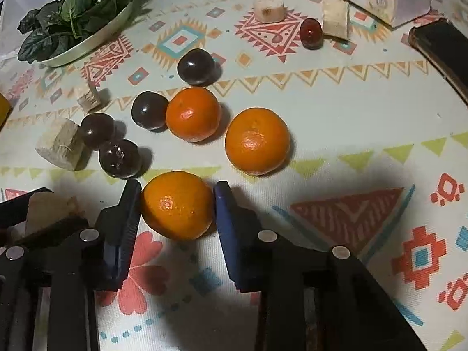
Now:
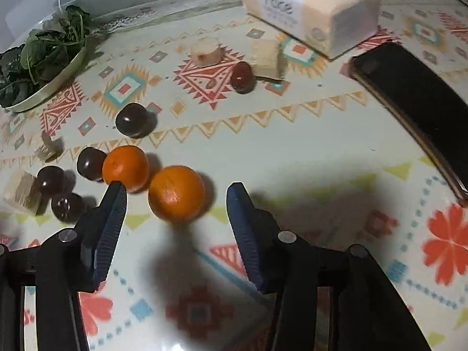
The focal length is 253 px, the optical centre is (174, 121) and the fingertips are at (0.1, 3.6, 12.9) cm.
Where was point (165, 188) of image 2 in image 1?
[250, 130]
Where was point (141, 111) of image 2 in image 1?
[206, 57]
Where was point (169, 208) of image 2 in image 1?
[254, 153]
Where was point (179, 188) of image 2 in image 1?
[266, 132]
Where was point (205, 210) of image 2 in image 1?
[287, 162]
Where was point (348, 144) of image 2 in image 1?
[417, 107]
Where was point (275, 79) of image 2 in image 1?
[343, 39]
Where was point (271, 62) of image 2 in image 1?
[342, 20]
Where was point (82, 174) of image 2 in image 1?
[138, 121]
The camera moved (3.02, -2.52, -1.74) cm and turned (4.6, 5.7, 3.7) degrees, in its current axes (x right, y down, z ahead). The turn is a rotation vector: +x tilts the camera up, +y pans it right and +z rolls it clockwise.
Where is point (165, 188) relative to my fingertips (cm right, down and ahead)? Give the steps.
Same point in image 1: (250, 130)
Lens distortion: small
With the camera's turn undone = (250, 130) rotated by (-4.6, -5.7, -3.7) degrees = (225, 146)
Shift in x = 225 − 165 = 60 px
Pixels from centre = 225 − 174 = 51 px
Depth = (focal length × move right − pixels from centre × move ahead) / shift = (253 × 3.02 − 51 × (-1.74)) / 60 = (764.06 − (-88.74)) / 60 = 852.8 / 60 = 14.2 cm
Right of the camera = (x − centre x) × depth / focal length = (165 − 174) × 14.2 / 253 = -0.5 cm
Down from the camera = (y − centre y) × depth / focal length = (188 − 121) × 14.2 / 253 = 3.8 cm
From the fingertips = (right, down, depth) − fingertips = (-0.5, 3.8, 14.2) − (0.1, 3.6, 12.9) = (-0.6, 0.2, 1.3) cm
Between the fingers? maybe
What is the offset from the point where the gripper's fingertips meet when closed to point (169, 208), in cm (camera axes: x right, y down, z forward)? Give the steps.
Same point in image 1: (254, 153)
Lens distortion: small
With the camera's turn undone = (254, 153) rotated by (-4.6, -5.7, -3.7) degrees = (230, 168)
Shift in x = 230 − 169 = 61 px
Pixels from centre = 230 − 174 = 56 px
Depth = (focal length × move right − pixels from centre × move ahead) / shift = (253 × 3.02 − 56 × (-1.74)) / 61 = (764.06 − (-97.44)) / 61 = 861.5 / 61 = 14.1 cm
Right of the camera ≈ -0.3 cm
Down from the camera ≈ 5.0 cm
From the fingertips = (right, down, depth) − fingertips = (-0.3, 5.0, 14.1) − (0.1, 3.6, 12.9) = (-0.4, 1.4, 1.2) cm
Between the fingers? maybe
